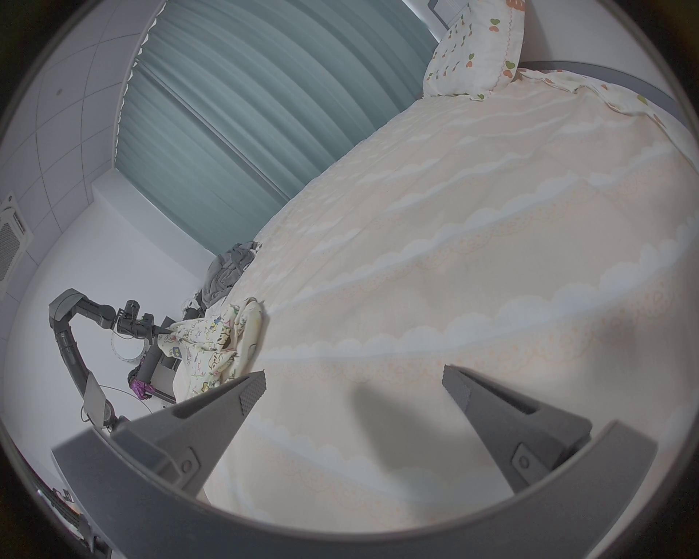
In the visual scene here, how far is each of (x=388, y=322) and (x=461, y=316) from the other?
0.047 metres

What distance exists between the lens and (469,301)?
9.1 cm

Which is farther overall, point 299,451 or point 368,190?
point 368,190

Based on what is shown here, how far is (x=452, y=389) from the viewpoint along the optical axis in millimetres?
70

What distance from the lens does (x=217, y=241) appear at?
2.182 m

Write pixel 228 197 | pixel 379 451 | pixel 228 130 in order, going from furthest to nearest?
pixel 228 197 → pixel 228 130 → pixel 379 451

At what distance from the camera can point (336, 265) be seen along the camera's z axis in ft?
0.697

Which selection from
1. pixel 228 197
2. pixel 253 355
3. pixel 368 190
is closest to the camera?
pixel 253 355

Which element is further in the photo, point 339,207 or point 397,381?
point 339,207

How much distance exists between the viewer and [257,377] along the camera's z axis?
8.5 centimetres

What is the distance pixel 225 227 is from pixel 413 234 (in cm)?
245.6

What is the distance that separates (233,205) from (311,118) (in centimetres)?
120.8

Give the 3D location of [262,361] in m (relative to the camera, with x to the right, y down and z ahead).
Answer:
(-0.106, 0.098, 0.208)

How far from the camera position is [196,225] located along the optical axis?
199.4 cm

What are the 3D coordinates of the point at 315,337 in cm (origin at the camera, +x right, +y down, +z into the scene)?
(-3.0, 5.1, 16.6)

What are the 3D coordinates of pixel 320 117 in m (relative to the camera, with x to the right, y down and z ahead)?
(-0.199, -1.177, 1.076)

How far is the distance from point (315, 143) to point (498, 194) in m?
1.537

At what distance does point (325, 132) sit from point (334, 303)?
4.920 ft

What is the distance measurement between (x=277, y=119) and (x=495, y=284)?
5.605 ft

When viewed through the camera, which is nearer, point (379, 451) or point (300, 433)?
point (379, 451)

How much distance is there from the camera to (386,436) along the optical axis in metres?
0.078

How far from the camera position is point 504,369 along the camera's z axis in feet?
0.203

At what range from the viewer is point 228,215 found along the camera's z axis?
72.16 inches
